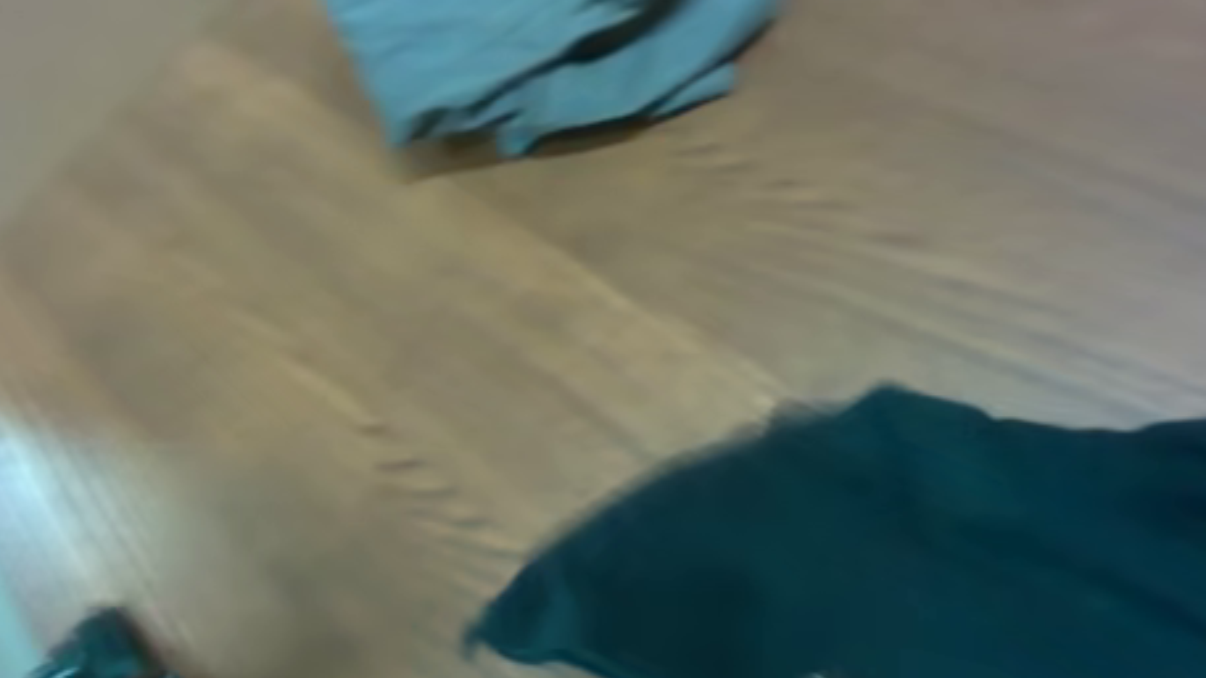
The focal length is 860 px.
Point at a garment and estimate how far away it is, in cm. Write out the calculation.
Location: (529, 35)
Opposite edges: (347, 43), (745, 43)
Size in pixels = 745 - 347 = 398 px
Physical size: about 26.3 cm
Distance from the camera = focal length * physical size / size in pixels = 860 * 26.3 / 398 = 56.8 cm
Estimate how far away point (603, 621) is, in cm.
44.9
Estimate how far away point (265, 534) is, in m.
0.55
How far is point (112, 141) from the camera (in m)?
0.79
